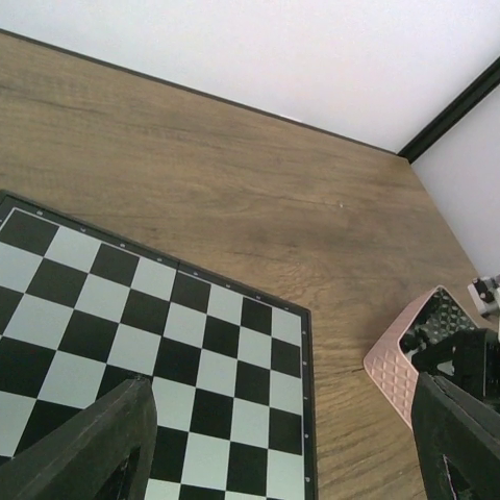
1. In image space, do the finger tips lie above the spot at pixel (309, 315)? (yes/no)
No
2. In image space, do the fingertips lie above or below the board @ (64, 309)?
Below
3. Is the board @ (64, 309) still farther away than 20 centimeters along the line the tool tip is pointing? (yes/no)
No
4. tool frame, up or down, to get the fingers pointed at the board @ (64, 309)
Down
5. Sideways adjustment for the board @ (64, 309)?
Left 14.8 centimeters
